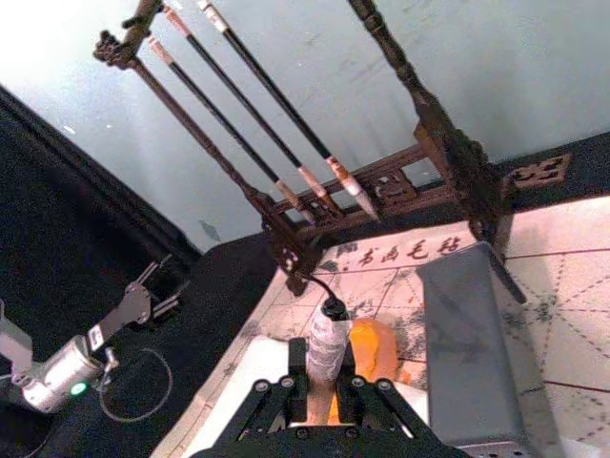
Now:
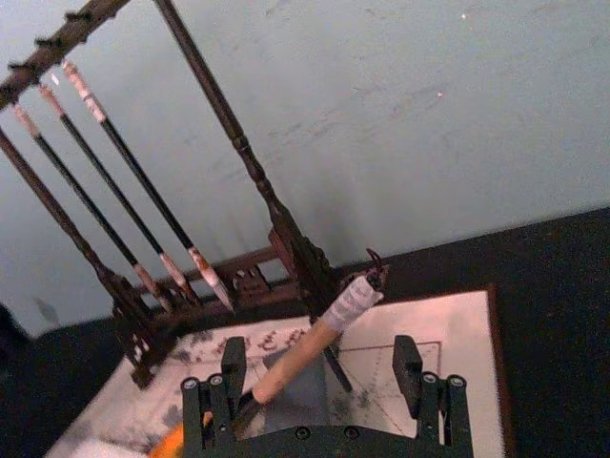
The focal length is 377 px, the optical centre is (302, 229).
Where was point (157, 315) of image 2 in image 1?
[303, 228]
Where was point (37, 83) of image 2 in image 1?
[161, 7]
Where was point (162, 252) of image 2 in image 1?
[300, 165]
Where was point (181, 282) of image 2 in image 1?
[322, 195]
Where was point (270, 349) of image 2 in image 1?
[420, 258]
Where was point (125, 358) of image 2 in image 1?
[279, 269]
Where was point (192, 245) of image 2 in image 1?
[329, 154]
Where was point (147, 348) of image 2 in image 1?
[297, 260]
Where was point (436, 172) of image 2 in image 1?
out of view
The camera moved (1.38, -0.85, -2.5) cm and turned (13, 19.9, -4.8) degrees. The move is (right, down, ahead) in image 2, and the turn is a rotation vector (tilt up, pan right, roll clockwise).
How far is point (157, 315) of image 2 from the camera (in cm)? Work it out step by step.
In image 1: (303, 228)
Lens distortion: small
Corrected for the turn = (303, 228) rotated by (-13, -19.9, 4.8) degrees = (161, 313)
Parallax in x = 161 - 157 = 4 px, too small to triangulate
Estimated depth ≈ 45.5 cm
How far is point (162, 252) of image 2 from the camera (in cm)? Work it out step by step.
In image 1: (300, 165)
Lens distortion: small
Corrected for the turn = (300, 165) rotated by (-13, -19.9, 4.8) degrees = (166, 245)
Parallax in y = 245 - 252 = -7 px, too small to triangulate
Estimated depth ≈ 37.9 cm
